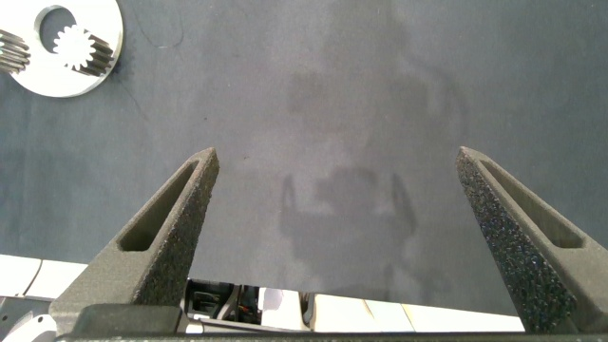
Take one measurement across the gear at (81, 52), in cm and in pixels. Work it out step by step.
Real size ≈ 3.8 cm
Edges: (72, 69), (93, 35)
Apparent size = √((93 − 72)² + (69 − 35)²) = 40 px
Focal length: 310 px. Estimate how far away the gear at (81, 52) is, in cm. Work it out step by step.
Depth = focal length × real size / apparent size = 310 × 3.8 / 40 = 29.4 cm
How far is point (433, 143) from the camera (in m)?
0.297
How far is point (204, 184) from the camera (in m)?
0.110
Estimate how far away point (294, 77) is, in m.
0.306
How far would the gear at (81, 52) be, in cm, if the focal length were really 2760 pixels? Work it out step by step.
Depth = focal length × real size / apparent size = 2760 × 3.8 / 40 = 262.2 cm
